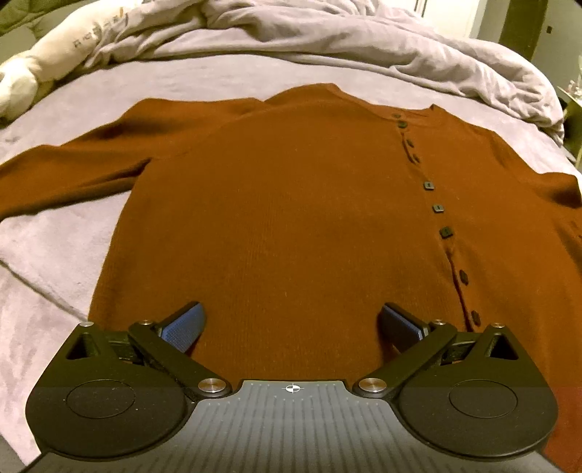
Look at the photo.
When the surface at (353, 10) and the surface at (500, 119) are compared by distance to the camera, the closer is the surface at (500, 119).
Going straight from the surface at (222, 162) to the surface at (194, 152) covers three centimetres.
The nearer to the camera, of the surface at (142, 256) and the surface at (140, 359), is the surface at (140, 359).
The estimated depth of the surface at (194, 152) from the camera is twenty-one centimetres.
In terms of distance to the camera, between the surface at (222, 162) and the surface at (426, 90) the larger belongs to the surface at (426, 90).
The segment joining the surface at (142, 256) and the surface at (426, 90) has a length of fifty-seven centimetres.
